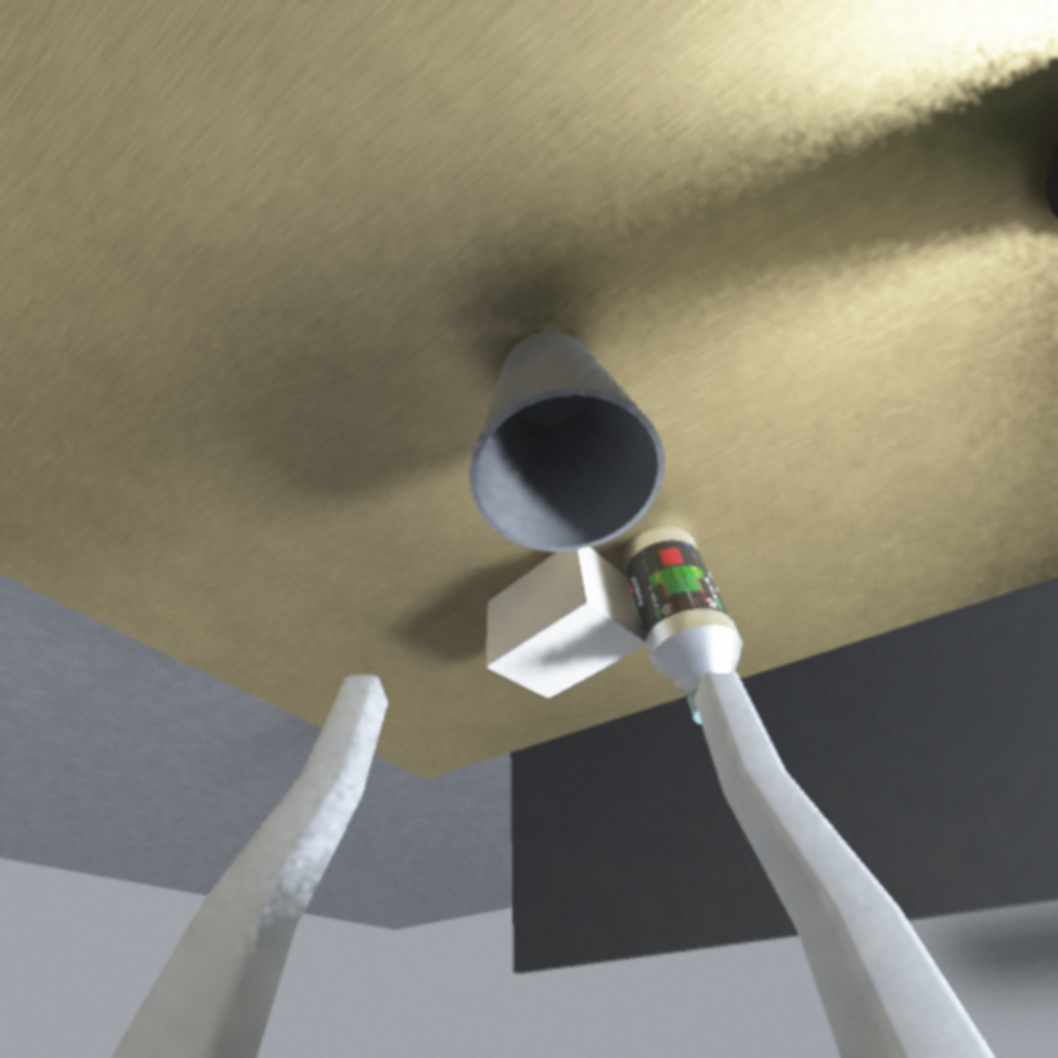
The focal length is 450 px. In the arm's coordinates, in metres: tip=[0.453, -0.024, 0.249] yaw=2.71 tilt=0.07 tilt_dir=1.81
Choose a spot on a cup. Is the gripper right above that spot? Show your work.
Cup: at (563, 450)
Spot straight below the gripper: (520, 392)
Error right in the image ≈ 0.026 m
Error up in the image ≈ -0.026 m
Image right, in the arm's axes = (cos(yaw), sin(yaw)) = (cos(2.71), sin(2.71)) = (-0.908, 0.418)
Image up, in the arm's axes = (-sin(yaw), cos(yaw)) = (-0.418, -0.908)
Move = error right × image right + error up × image up = 0.026 × (-0.908, 0.418) + (-0.026) × (-0.418, -0.908) = (-0.013, 0.034) m
New position = tip + move = (0.453, -0.024) + (-0.013, 0.034) = (0.440, 0.010) m
Distance to move = √((-0.013)² + 0.034²) = 0.036 m
Lined up (within 0.02 m)? 0.036 ≥ 0.02, so no
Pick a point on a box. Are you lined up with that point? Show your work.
Box: at (562, 622)
Spot straight below the gripper: (520, 392)
Error right in the image ≈ 0.024 m
Error up in the image ≈ -0.151 m
Image right, in the arm's axes = (cos(yaw), sin(yaw)) = (cos(2.71), sin(2.71)) = (-0.908, 0.418)
Image up, in the arm's axes = (-sin(yaw), cos(yaw)) = (-0.418, -0.908)
Move = error right × image right + error up × image up = 0.024 × (-0.908, 0.418) + (-0.151) × (-0.418, -0.908) = (0.041, 0.147) m
New position = tip + move = (0.453, -0.024) + (0.041, 0.147) = (0.494, 0.123) m
Distance to move = √(0.041² + 0.147²) = 0.153 m
Lined up (within 0.02 m)? 0.153 ≥ 0.02, so no
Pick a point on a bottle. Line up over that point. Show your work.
Bottle: at (681, 609)
Spot straight below the gripper: (520, 392)
Error right in the image ≈ 0.105 m
Error up in the image ≈ -0.126 m
Image right, in the arm's axes = (cos(yaw), sin(yaw)) = (cos(2.71), sin(2.71)) = (-0.908, 0.418)
Image up, in the arm's axes = (-sin(yaw), cos(yaw)) = (-0.418, -0.908)
Move = error right × image right + error up × image up = 0.105 × (-0.908, 0.418) + (-0.126) × (-0.418, -0.908) = (-0.043, 0.158) m
New position = tip + move = (0.453, -0.024) + (-0.043, 0.158) = (0.410, 0.134) m
Distance to move = √((-0.043)² + 0.158²) = 0.164 m
Lined up already (within 0.02 m)? 0.164 ≥ 0.02, so no
